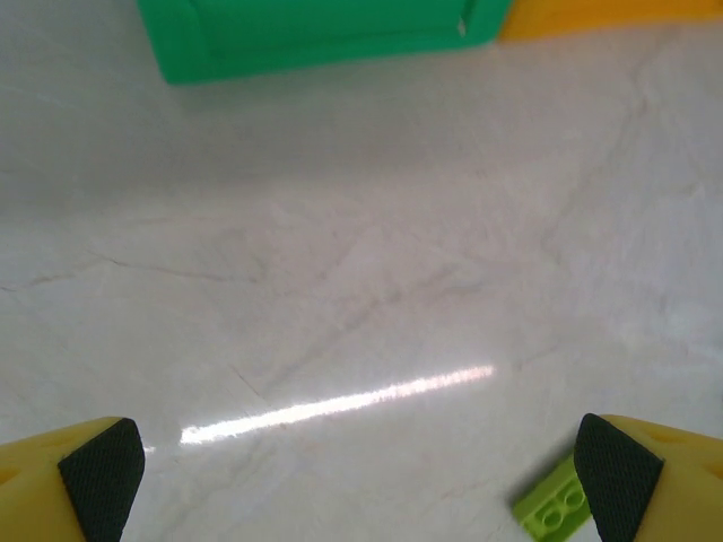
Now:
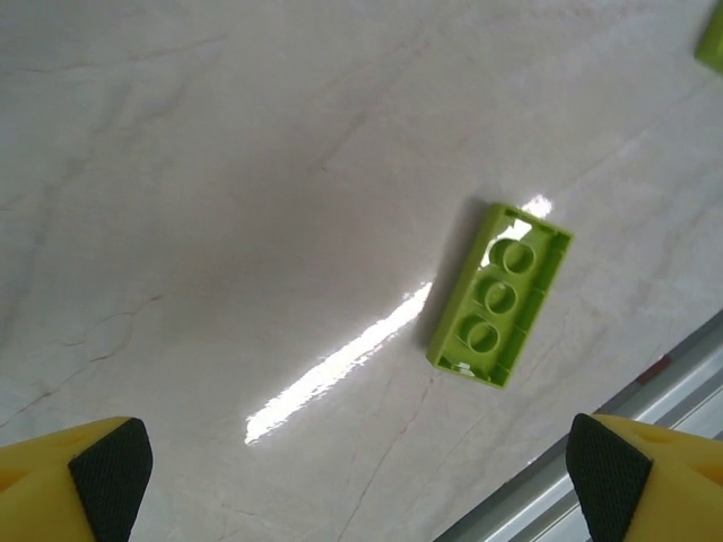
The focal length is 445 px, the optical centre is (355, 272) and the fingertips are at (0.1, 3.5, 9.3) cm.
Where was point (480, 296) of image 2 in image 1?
[561, 494]
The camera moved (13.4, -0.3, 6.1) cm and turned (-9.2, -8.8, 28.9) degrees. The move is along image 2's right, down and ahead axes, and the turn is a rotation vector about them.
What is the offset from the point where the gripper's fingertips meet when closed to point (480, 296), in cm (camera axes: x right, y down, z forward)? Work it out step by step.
In image 1: (561, 494)
Lens distortion: small
With the camera's turn undone = (561, 494) rotated by (9.2, 8.8, -28.9) degrees = (708, 283)
Shift in x = 708 - 480 = 228 px
Pixels from centre = 708 - 355 = 353 px
Depth = (focal length · move right - pixels from centre · move ahead) / shift = (445 · 13.4 - 353 · 6.1) / 228 = (5963 - 2153.3) / 228 = 3809.7 / 228 = 16.7 cm
Right of the camera = (x - centre x) · depth / focal length = (480 - 355) · 16.7 / 445 = 4.7 cm
Down from the camera = (y - centre y) · depth / focal length = (296 - 272) · 16.7 / 445 = 0.9 cm
Offset = (right, down, depth) - fingertips = (4.7, 0.9, 16.7) - (0.1, 3.5, 9.3) = (4.6, -2.6, 7.4) cm
Between the fingers? no
